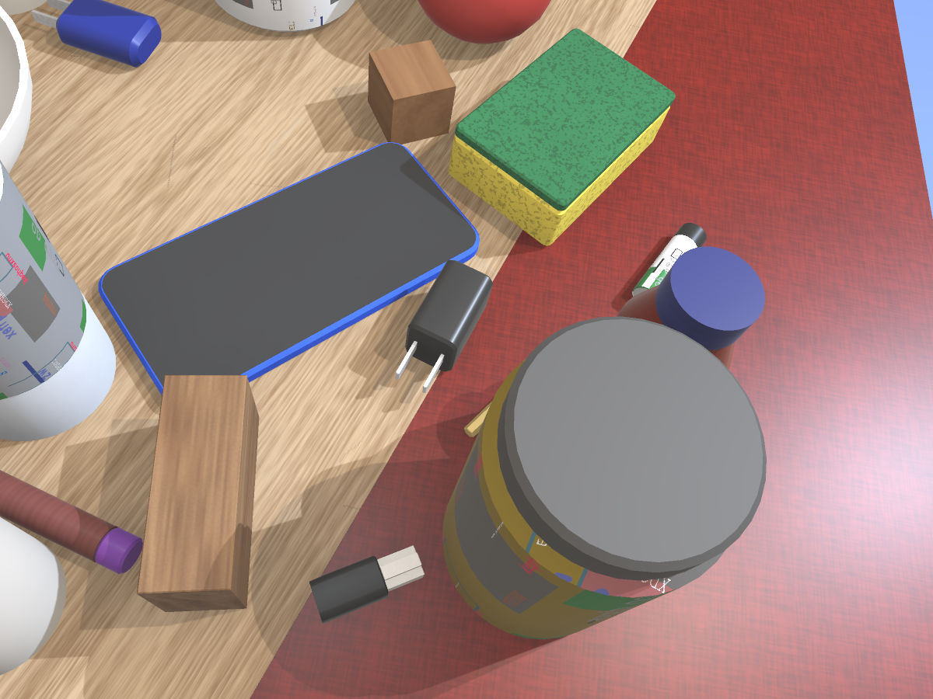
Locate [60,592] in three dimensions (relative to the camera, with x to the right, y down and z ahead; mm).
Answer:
(-144, 86, 266)

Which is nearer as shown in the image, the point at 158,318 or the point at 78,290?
the point at 78,290

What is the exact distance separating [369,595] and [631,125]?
24.9 centimetres

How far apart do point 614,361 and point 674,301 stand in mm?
39

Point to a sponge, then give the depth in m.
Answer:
[558,134], 0.358 m

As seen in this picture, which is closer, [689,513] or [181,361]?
[689,513]

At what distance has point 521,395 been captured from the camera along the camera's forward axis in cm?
19.2

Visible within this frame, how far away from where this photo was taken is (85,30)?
37.3 cm

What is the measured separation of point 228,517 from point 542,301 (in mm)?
176

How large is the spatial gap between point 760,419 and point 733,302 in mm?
137

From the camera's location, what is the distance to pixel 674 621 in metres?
0.298

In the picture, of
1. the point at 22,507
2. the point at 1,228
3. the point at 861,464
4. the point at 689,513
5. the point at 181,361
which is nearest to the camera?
the point at 689,513

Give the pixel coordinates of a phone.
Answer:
(288,268)

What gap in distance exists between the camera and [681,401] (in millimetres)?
198

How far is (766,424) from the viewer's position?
0.344 m

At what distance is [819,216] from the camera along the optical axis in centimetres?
40.6

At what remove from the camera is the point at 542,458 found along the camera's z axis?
185 mm

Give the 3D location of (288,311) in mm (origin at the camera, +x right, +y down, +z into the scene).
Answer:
(-77, -16, 326)

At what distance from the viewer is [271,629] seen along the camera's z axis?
27.6 centimetres
